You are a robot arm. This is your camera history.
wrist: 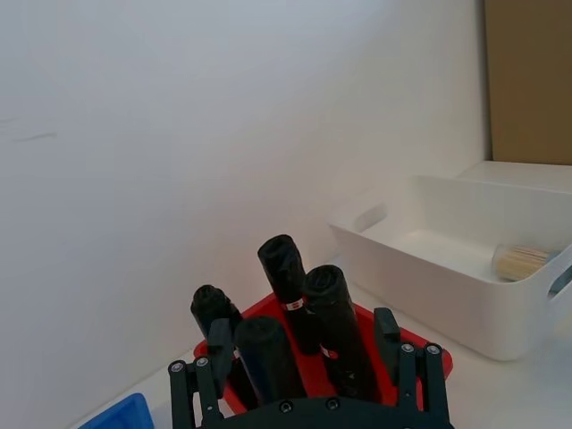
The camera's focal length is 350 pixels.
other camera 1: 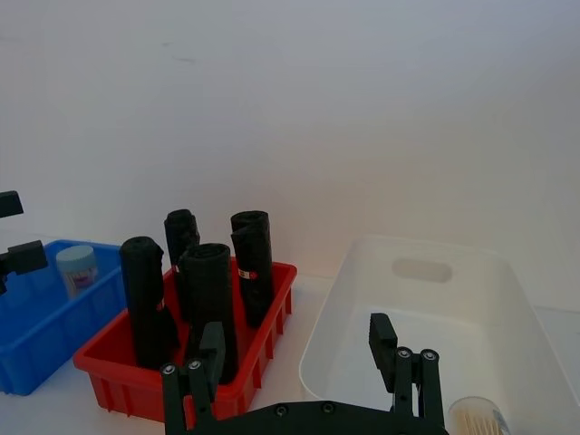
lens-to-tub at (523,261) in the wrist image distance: 0.443 m.
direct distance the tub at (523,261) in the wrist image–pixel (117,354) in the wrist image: 0.543 m.
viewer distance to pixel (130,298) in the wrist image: 0.467 m.
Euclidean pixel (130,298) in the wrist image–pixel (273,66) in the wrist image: 0.388 m.
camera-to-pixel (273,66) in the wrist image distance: 0.530 m.
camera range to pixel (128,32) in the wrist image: 0.418 m.
